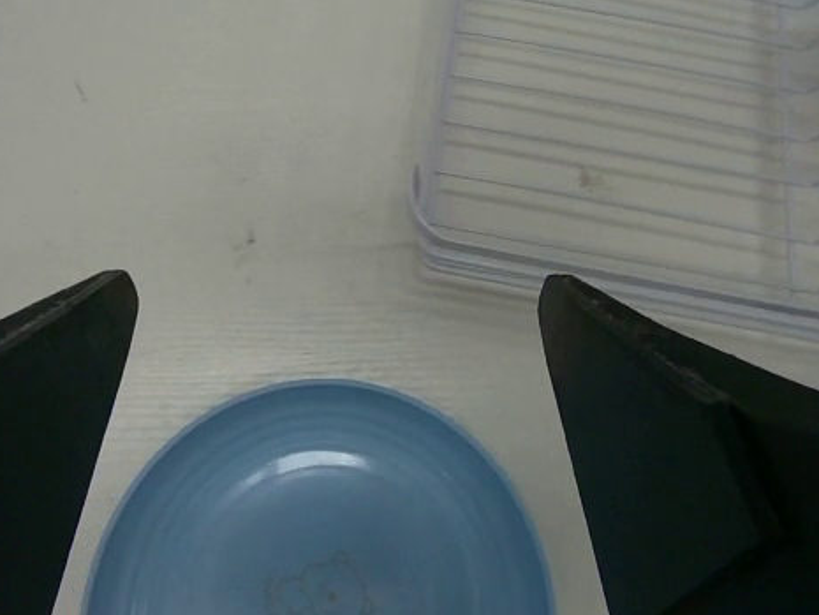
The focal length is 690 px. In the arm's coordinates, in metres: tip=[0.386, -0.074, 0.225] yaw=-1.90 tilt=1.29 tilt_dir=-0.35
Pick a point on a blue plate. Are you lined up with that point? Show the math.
Blue plate: at (312, 501)
Spot straight below the gripper: (320, 402)
Gap right in the image ≈ -0.002 m
Gap up in the image ≈ -0.043 m
Image right, in the arm's axes = (cos(yaw), sin(yaw)) = (cos(-1.90), sin(-1.90)) = (-0.323, -0.946)
Image up, in the arm's axes = (-sin(yaw), cos(yaw)) = (0.946, -0.323)
Move = gap right * image right + gap up * image up = -0.002 * (-0.323, -0.946) + (-0.043) * (0.946, -0.323) = (-0.040, 0.016) m
Target = tip + move = (0.386, -0.074) + (-0.040, 0.016) = (0.346, -0.058) m
Length of the move = sqrt((-0.040)^2 + 0.016^2) = 0.043 m
Lined up (within 0.02 m)? 0.043 >= 0.02, so no
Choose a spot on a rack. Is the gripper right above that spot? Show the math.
Rack: at (684, 117)
Spot straight below the gripper: (320, 402)
Gap right in the image ≈ 0.209 m
Gap up in the image ≈ 0.167 m
Image right, in the arm's axes = (cos(yaw), sin(yaw)) = (cos(-1.90), sin(-1.90)) = (-0.323, -0.946)
Image up, in the arm's axes = (-sin(yaw), cos(yaw)) = (0.946, -0.323)
Move = gap right * image right + gap up * image up = 0.209 * (-0.323, -0.946) + 0.167 * (0.946, -0.323) = (0.090, -0.252) m
Target = tip + move = (0.386, -0.074) + (0.090, -0.252) = (0.476, -0.326) m
Length of the move = sqrt(0.090^2 + (-0.252)^2) = 0.268 m
Lined up (within 0.02 m)? 0.268 >= 0.02, so no
